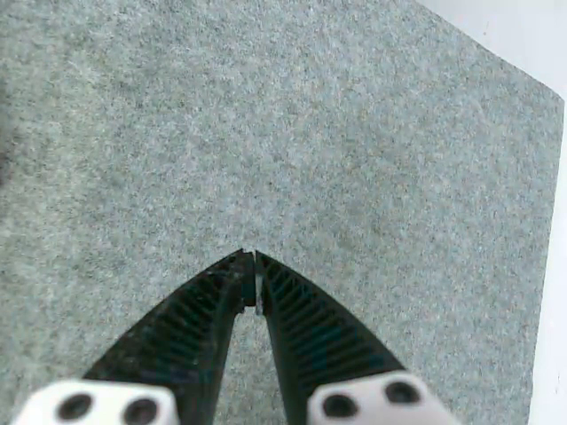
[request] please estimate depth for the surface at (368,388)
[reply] It's about 0.077 metres away.
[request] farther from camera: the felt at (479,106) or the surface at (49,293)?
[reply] The felt at (479,106) is further.
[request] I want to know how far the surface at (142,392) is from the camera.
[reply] About 0.074 metres from the camera.
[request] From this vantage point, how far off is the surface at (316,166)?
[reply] Around 0.281 metres.
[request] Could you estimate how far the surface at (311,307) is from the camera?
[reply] 0.107 metres from the camera.
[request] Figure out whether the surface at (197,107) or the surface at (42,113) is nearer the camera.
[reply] The surface at (42,113), by the look of it.
